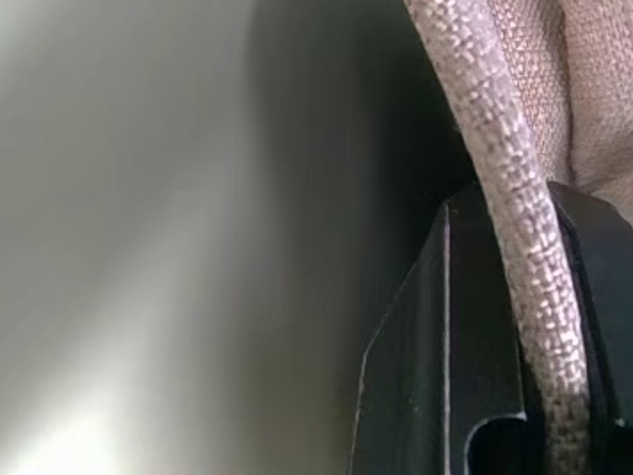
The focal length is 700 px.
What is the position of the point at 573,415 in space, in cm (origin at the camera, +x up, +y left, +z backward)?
(-1.5, -2.2, -6.0)

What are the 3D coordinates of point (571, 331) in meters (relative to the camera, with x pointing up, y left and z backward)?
(-0.009, -0.023, -0.062)

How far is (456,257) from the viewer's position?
70 millimetres

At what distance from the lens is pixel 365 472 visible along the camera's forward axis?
2.31 inches

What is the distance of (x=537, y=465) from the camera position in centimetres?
6.1

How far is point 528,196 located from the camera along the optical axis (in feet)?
0.209

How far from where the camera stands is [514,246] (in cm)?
6.5

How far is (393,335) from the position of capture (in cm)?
6.8

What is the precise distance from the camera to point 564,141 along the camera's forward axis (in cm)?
9.8

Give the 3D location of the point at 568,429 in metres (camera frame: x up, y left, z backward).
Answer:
(-0.017, -0.022, -0.060)

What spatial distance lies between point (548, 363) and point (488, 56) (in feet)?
0.093

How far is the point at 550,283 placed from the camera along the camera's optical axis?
64 mm

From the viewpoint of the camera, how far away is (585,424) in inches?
2.37

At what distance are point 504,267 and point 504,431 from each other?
16 millimetres

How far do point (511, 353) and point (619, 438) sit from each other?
1.1 centimetres
